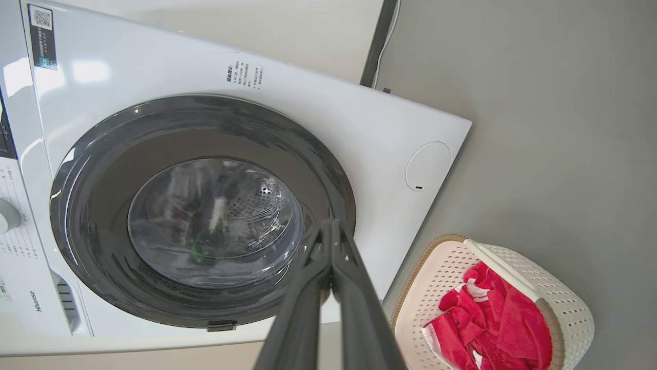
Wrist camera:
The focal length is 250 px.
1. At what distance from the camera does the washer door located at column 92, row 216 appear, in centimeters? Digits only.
34
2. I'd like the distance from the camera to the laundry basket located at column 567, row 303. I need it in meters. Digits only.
0.26
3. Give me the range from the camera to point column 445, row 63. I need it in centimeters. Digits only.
57
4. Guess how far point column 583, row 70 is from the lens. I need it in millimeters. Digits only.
312
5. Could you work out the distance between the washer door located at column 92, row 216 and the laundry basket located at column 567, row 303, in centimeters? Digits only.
60
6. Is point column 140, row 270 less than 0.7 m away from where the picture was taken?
yes
